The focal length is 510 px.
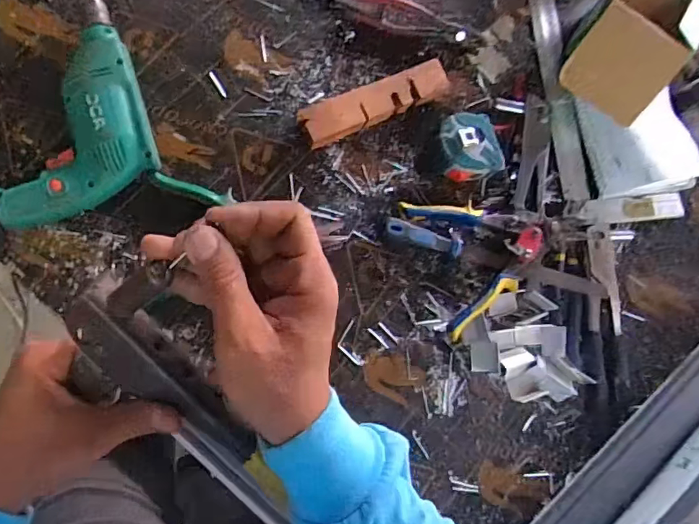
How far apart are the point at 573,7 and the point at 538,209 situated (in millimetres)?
322

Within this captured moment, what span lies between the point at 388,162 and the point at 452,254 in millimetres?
144

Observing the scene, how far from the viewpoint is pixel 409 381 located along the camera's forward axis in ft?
2.062

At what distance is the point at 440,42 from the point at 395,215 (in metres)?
0.248

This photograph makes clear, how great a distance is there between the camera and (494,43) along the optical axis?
736 millimetres

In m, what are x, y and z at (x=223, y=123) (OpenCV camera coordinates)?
(-0.157, -0.168, 0.618)

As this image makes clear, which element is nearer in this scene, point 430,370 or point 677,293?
point 430,370

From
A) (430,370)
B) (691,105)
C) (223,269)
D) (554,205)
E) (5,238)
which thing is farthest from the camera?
(691,105)

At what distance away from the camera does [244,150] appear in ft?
2.038

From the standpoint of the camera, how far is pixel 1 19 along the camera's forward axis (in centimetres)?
55.8

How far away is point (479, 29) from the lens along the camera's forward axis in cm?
74.0

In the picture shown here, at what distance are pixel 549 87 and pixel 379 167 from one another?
0.281m

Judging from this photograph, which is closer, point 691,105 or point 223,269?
point 223,269

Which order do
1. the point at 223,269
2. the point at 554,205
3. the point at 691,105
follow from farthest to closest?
1. the point at 691,105
2. the point at 554,205
3. the point at 223,269

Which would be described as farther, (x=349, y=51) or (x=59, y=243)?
(x=349, y=51)

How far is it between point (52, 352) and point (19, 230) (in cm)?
29.2

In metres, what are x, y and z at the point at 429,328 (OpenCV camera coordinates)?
(0.096, 0.084, 0.645)

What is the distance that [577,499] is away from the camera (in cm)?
65.4

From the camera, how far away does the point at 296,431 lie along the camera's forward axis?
273 mm

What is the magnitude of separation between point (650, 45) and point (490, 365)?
17.02 inches

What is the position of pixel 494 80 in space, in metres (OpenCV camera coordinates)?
(0.195, -0.248, 0.733)

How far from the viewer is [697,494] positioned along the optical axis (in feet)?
2.257

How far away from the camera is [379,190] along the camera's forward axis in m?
0.661
